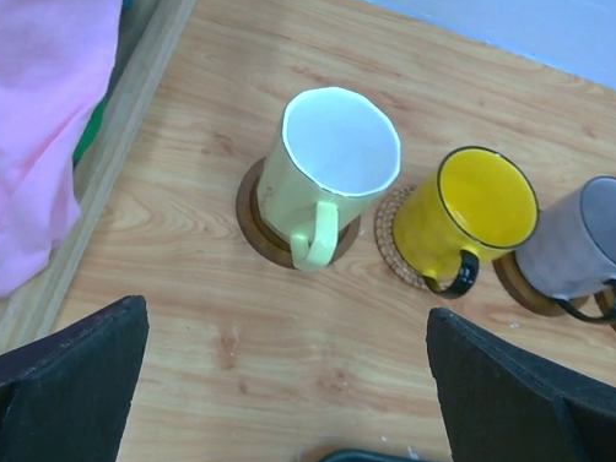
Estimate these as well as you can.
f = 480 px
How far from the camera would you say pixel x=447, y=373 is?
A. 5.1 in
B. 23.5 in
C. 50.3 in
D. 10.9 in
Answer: A. 5.1 in
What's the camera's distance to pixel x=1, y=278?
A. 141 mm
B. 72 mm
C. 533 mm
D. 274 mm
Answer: D. 274 mm
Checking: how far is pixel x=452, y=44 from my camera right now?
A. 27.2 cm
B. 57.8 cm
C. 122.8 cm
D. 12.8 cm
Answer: B. 57.8 cm
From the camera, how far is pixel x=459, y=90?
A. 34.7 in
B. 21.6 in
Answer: B. 21.6 in
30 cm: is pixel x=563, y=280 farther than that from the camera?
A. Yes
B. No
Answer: A. Yes
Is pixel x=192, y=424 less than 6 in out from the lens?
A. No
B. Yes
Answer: A. No
